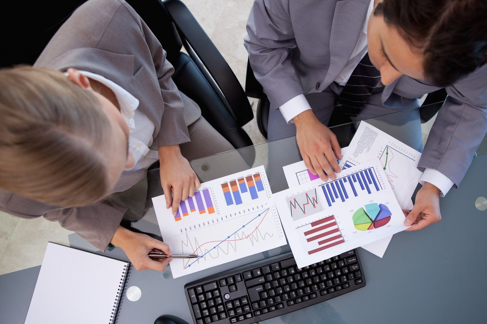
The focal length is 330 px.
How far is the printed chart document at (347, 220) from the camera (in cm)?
88.2
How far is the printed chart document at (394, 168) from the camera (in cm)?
92.3
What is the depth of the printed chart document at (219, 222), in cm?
87.1
